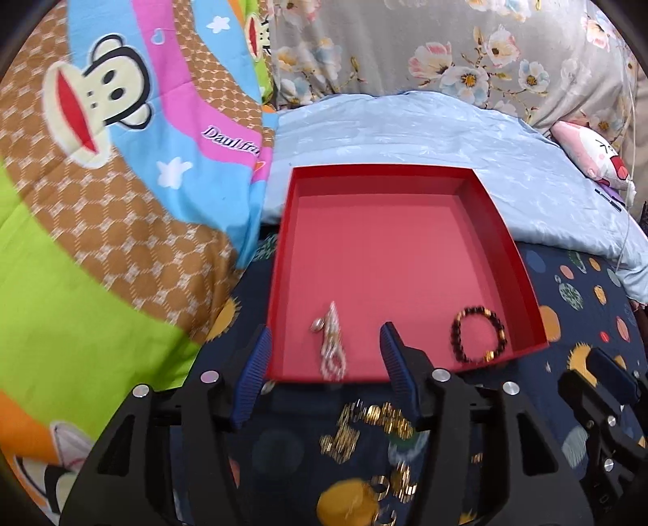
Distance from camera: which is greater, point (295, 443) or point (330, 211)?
point (330, 211)

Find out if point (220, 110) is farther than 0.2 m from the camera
yes

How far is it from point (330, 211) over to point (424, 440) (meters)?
about 0.268 m

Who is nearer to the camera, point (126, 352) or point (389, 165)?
point (126, 352)

